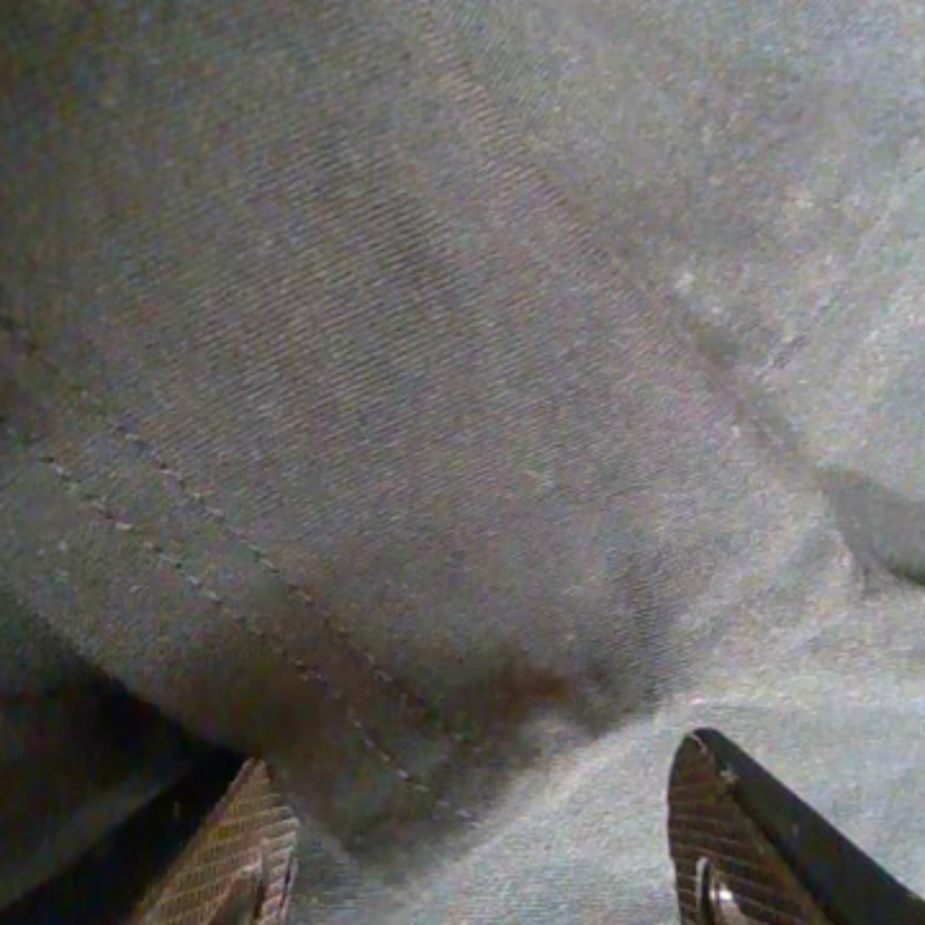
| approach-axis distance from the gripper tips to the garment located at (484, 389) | 1 inch |
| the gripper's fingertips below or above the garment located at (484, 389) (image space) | below |
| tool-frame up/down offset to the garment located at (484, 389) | 36 mm up |
